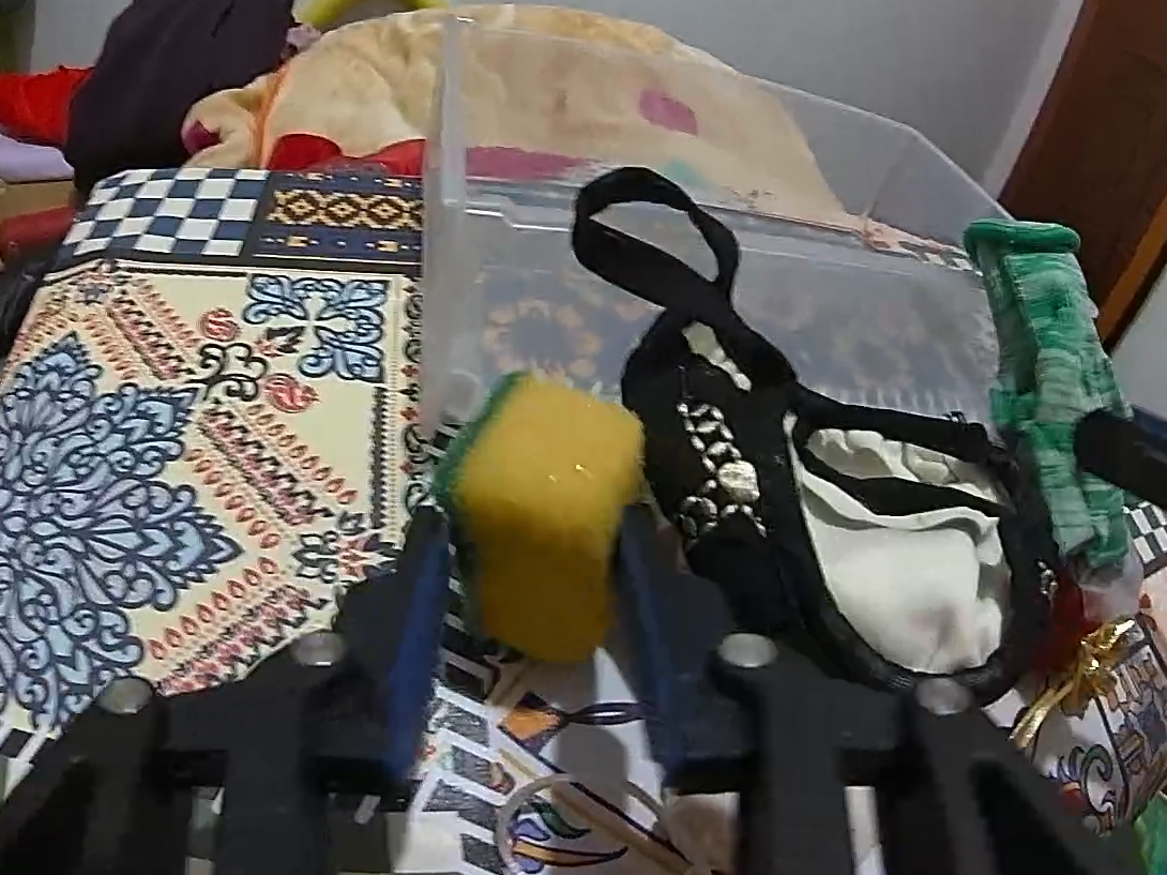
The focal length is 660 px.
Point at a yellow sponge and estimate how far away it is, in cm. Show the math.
Position in the image: (536, 482)
Edge pixels: (438, 496), (617, 535)
Span in the image = √((617 − 438)² + (535 − 496)²) = 183 px
Actual span ≈ 3.1 cm
Depth = focal length × actual span ÷ span in the image = 660 × 3.1 ÷ 183 = 11.2 cm
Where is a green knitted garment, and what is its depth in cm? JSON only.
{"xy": [1055, 371], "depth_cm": 14.4}
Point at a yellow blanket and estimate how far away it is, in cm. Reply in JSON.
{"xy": [608, 90], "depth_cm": 27.5}
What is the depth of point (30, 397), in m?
0.162
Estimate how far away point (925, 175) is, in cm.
29.1
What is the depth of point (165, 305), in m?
0.204
